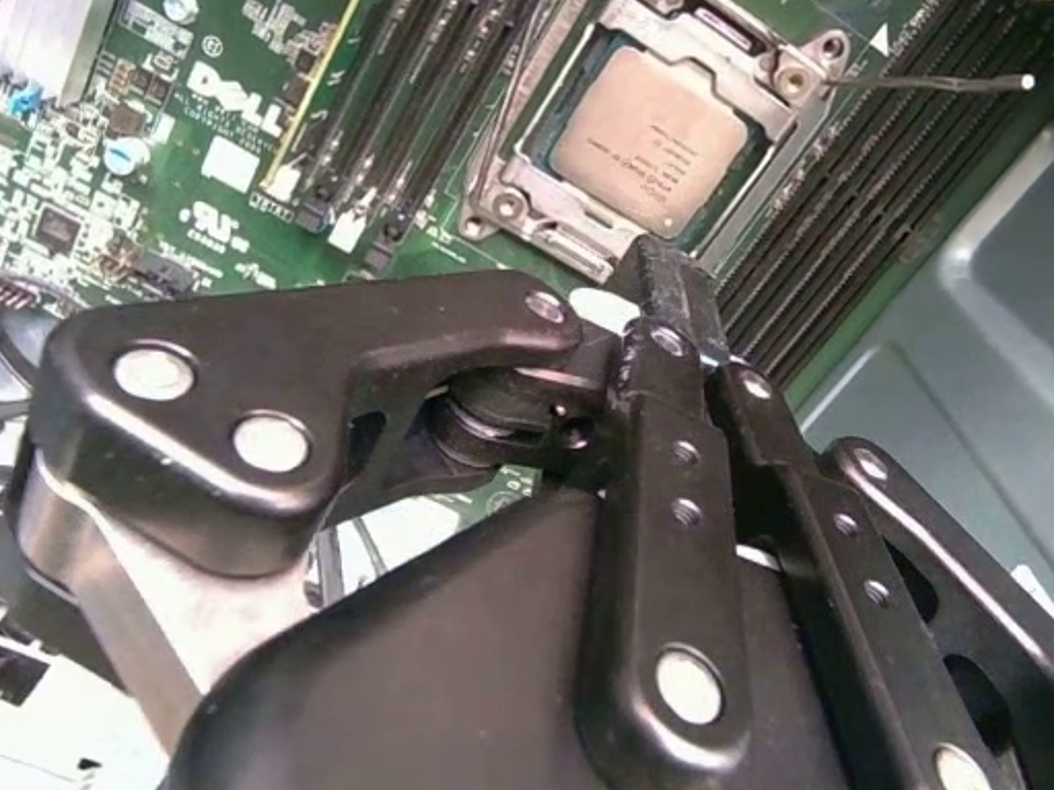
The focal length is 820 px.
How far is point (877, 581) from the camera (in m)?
0.09
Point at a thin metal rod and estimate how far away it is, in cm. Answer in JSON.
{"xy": [956, 83], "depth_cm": 17.0}
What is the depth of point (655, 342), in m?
0.12
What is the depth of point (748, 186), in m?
0.23
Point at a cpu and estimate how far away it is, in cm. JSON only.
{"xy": [657, 151], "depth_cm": 22.3}
